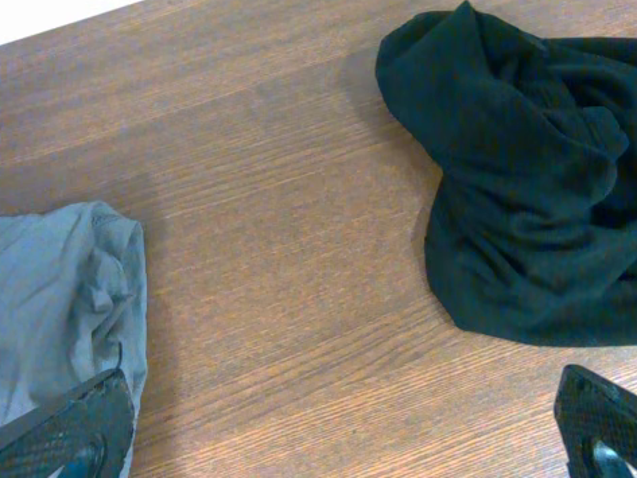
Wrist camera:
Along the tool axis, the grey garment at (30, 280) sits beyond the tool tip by 18.5 centimeters.
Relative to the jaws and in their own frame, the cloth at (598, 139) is 16.4 centimeters to the right, 0.5 centimeters up and 21.2 centimeters forward.
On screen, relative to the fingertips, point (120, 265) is higher.
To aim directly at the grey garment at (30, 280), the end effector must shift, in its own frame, down.
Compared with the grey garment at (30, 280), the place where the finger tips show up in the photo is lower.
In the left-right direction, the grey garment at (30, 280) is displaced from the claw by 22.0 centimeters to the left.
